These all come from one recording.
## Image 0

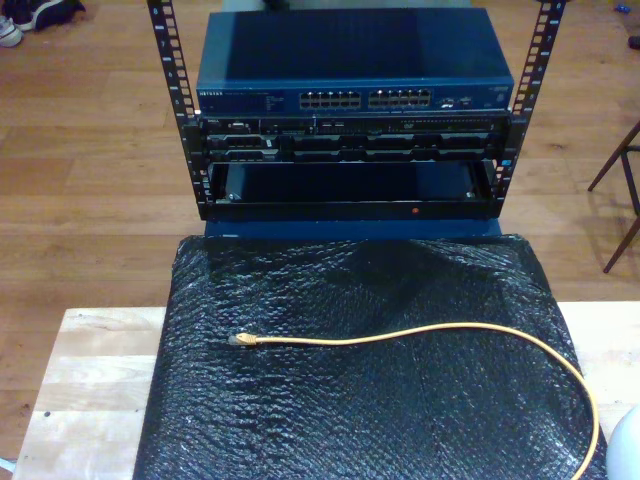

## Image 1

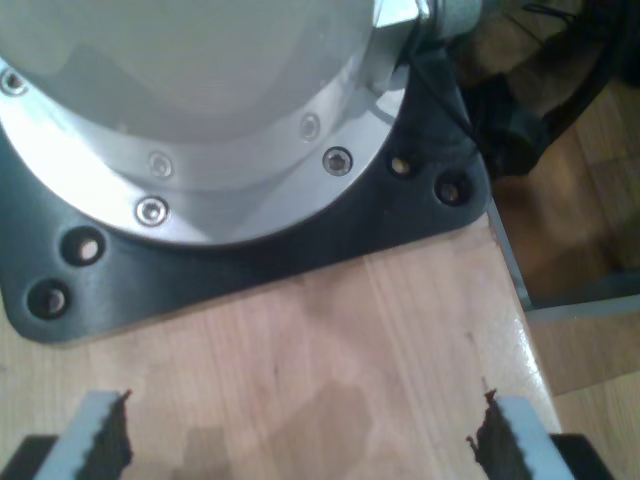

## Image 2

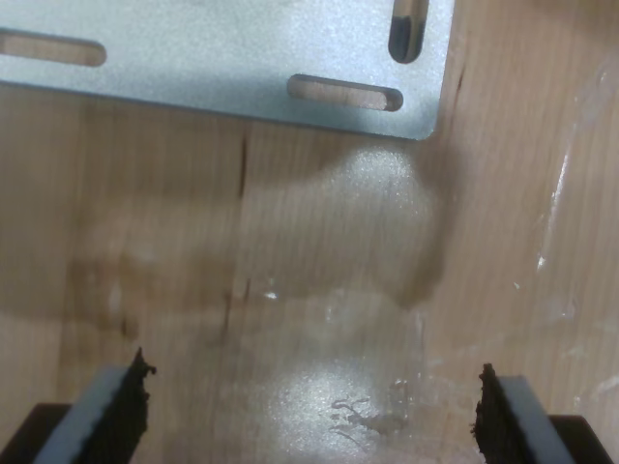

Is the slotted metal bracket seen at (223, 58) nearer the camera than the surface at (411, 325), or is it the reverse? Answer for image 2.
slotted metal bracket seen at (223, 58)
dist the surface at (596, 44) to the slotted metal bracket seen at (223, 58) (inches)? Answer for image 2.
4.3
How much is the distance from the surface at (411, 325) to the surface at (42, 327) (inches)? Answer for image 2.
4.3
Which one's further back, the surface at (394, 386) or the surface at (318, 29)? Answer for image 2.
surface at (394, 386)
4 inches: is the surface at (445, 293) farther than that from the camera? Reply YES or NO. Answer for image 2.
YES
